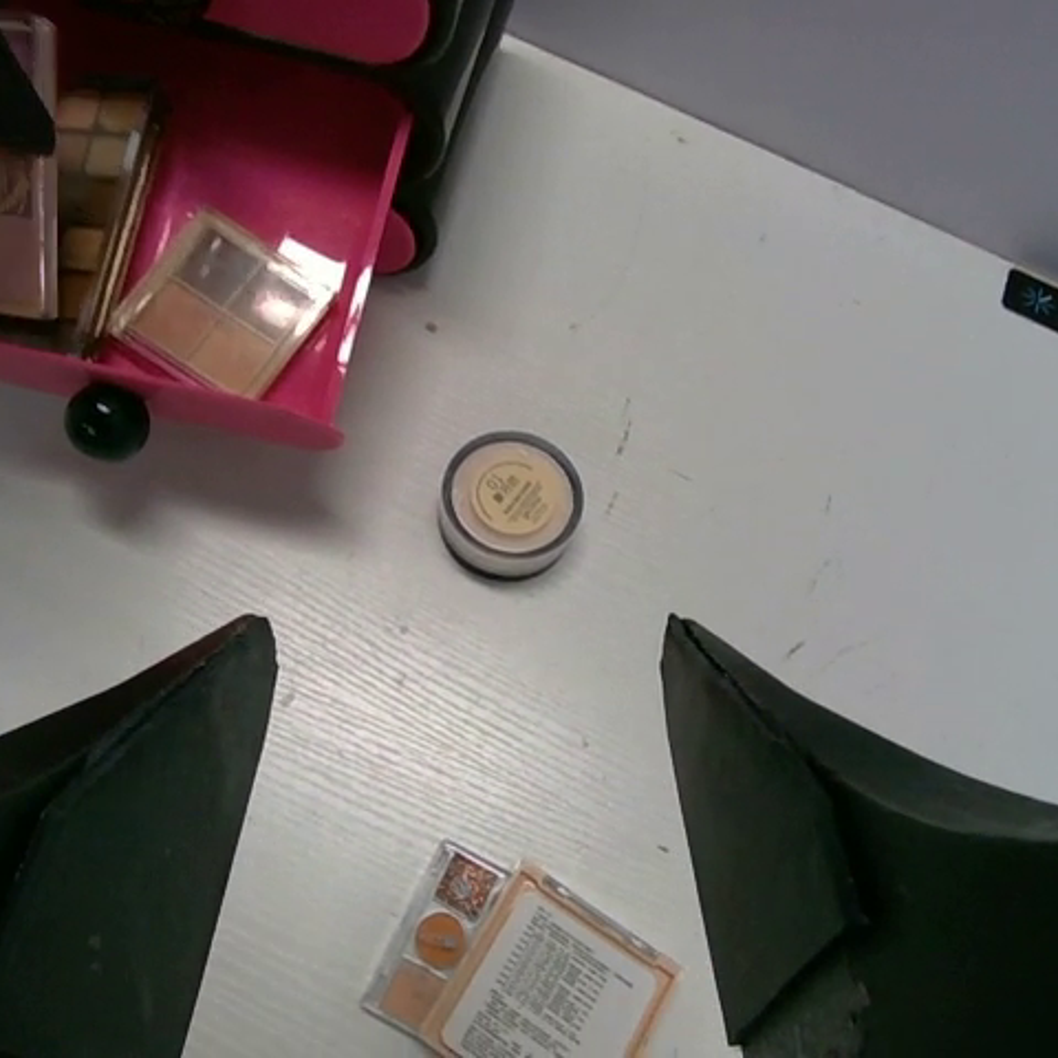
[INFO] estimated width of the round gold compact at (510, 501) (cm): 6.1
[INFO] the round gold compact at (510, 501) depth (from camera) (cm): 37.5
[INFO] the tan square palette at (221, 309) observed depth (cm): 35.2
